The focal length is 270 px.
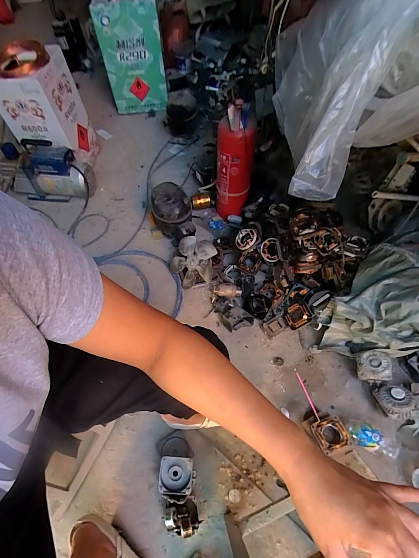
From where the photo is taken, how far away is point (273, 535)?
0.596 metres

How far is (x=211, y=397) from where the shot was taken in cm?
29.1

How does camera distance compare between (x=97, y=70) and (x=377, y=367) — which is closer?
(x=377, y=367)

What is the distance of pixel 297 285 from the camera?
98.4 cm

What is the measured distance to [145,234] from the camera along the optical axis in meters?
1.176

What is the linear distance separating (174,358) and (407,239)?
1.061m

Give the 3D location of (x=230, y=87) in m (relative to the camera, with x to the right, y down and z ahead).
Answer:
(0.104, -1.018, 1.678)

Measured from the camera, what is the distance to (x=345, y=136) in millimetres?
598

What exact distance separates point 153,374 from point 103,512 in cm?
60.7

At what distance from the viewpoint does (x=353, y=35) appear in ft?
1.881

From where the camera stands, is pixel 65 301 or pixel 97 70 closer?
pixel 65 301

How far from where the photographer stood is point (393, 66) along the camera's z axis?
1.779 feet

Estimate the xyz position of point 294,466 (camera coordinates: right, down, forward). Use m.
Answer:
(0.082, 0.185, 0.249)

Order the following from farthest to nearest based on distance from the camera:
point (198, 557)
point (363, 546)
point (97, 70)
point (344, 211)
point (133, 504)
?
1. point (97, 70)
2. point (344, 211)
3. point (133, 504)
4. point (198, 557)
5. point (363, 546)

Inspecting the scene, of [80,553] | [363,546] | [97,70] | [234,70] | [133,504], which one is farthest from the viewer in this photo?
[97,70]

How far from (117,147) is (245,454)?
152.9 centimetres

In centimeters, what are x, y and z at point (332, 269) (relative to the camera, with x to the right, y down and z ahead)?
(40.1, -1.7, 94.5)

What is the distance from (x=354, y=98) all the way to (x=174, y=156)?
1052 mm

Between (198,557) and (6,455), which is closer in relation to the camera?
(6,455)

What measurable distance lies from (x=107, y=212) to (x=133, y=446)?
3.210 feet

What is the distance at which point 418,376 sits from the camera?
80.9cm

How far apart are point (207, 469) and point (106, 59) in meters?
1.825

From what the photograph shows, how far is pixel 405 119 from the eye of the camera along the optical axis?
0.532 m
